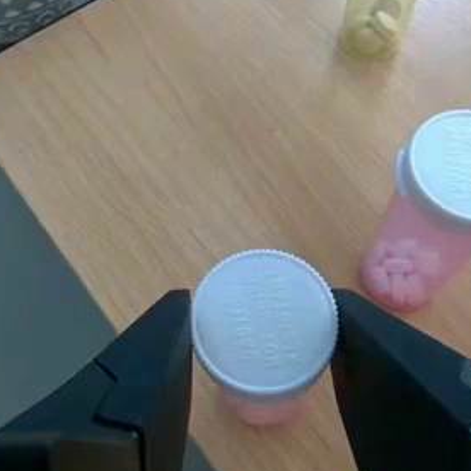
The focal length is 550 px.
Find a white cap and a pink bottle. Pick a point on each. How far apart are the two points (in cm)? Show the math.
White cap: pixel (263, 299), depth ≈ 9.8 cm
Pink bottle: pixel (468, 168), depth ≈ 10.8 cm
Gap in the image plane ≈ 4.8 cm
Depth gap = 10.8 - 9.8 = 1.0 cm
Straight-line distance = √(gap in the image plane² + depth gap²) = √(4.8² + 1.0²) = 4.9 cm
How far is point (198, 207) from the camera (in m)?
0.178
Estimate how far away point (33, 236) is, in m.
0.225
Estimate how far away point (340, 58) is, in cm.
20.3
